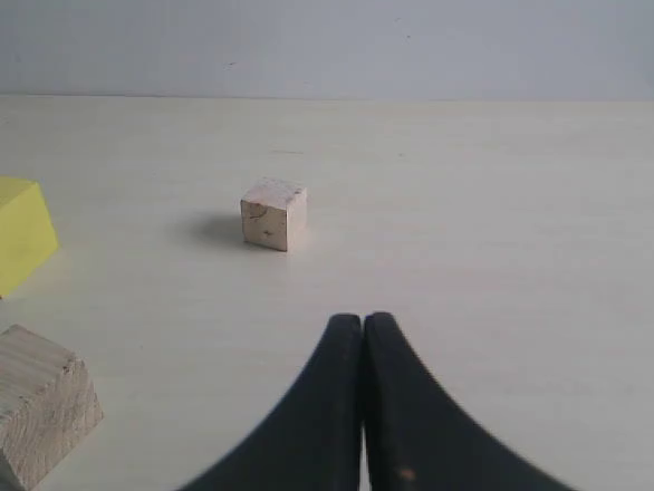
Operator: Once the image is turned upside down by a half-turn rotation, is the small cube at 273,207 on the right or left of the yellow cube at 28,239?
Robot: Left.
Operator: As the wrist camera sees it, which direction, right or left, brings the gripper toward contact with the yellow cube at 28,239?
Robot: Left.
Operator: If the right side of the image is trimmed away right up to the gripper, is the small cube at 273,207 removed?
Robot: No.
